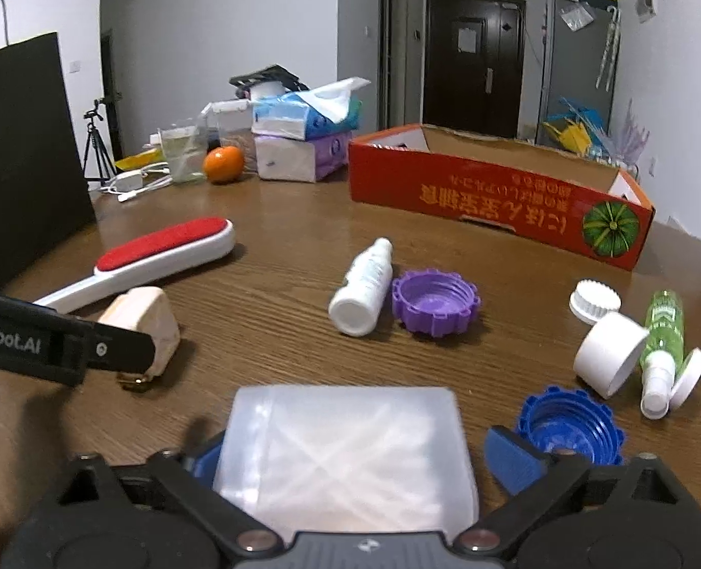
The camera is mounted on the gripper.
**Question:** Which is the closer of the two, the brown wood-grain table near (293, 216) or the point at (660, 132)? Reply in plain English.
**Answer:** In this photo, of the brown wood-grain table near (293, 216) and the point at (660, 132), the one closer to the camera is the brown wood-grain table near (293, 216).

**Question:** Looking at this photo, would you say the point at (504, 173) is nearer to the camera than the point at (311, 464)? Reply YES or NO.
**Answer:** NO

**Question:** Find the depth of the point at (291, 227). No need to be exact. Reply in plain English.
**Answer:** The camera sees the point at (291, 227) at a depth of 380 millimeters.

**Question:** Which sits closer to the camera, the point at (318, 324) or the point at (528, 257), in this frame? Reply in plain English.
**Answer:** Depth-wise, of the point at (318, 324) and the point at (528, 257), the nearer is the point at (318, 324).

